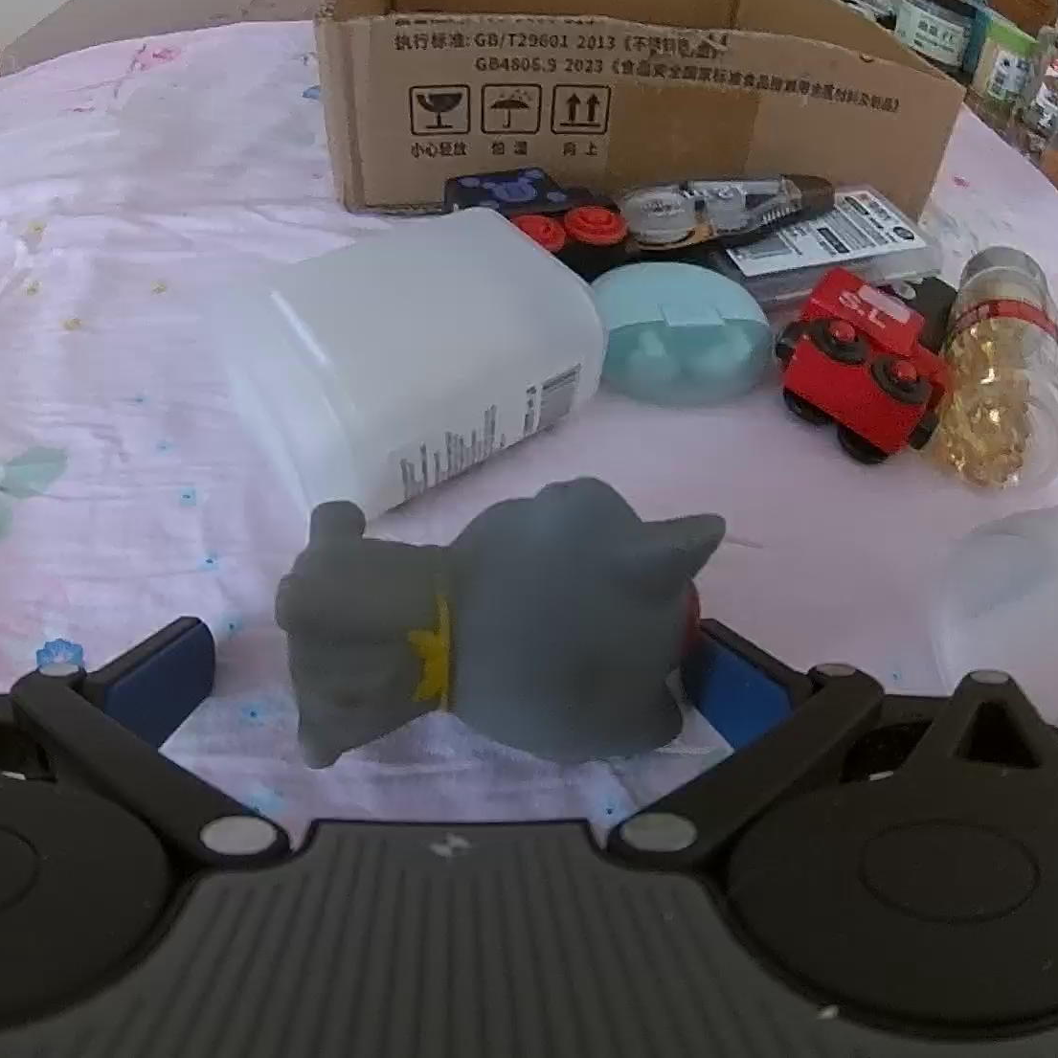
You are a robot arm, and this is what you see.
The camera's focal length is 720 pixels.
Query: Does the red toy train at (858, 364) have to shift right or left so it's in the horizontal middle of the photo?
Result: Left
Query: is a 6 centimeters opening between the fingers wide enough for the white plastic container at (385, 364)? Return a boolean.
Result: False
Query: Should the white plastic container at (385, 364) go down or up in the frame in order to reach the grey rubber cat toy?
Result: Down
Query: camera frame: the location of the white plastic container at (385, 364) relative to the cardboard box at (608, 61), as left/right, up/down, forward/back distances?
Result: Left: 6.6 centimeters; down: 11.1 centimeters; back: 5.6 centimeters
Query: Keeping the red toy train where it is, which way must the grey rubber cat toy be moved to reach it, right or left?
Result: Right
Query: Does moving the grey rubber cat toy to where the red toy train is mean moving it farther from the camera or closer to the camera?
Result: Farther
